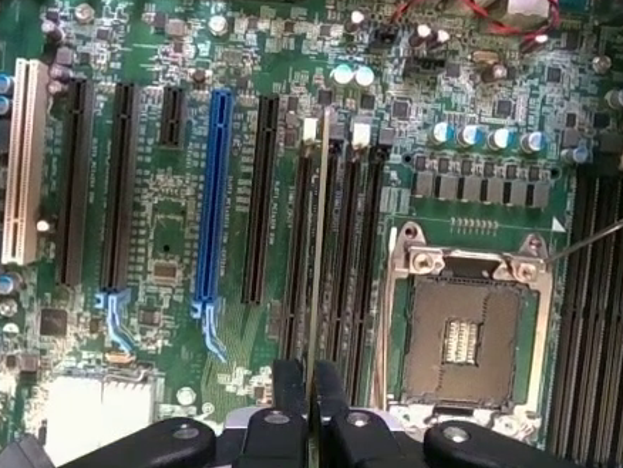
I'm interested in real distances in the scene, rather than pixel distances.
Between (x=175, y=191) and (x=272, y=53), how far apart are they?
2.88 inches

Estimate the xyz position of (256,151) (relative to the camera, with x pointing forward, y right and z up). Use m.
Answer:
(0.236, -0.023, 0.035)

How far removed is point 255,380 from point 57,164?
12.8 centimetres

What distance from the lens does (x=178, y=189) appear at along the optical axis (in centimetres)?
24.0

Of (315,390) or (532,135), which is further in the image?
(532,135)

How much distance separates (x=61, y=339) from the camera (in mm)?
239

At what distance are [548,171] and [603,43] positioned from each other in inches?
2.45

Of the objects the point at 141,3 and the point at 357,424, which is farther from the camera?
the point at 141,3

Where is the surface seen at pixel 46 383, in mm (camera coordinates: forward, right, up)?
(240, -118, -67)

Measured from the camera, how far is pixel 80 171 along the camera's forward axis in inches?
8.97

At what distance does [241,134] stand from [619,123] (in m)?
0.168

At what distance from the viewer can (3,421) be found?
9.38 inches

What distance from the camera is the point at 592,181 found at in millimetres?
256

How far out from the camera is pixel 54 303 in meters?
0.238

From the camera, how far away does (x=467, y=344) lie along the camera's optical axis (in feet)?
0.847

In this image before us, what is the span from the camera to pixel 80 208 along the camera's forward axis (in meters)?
0.232

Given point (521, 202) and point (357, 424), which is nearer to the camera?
point (357, 424)

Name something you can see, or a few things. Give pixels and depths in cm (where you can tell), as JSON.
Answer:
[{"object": "ram", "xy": [316, 241]}, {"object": "square metal CPU socket", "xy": [467, 326], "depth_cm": 25.7}]
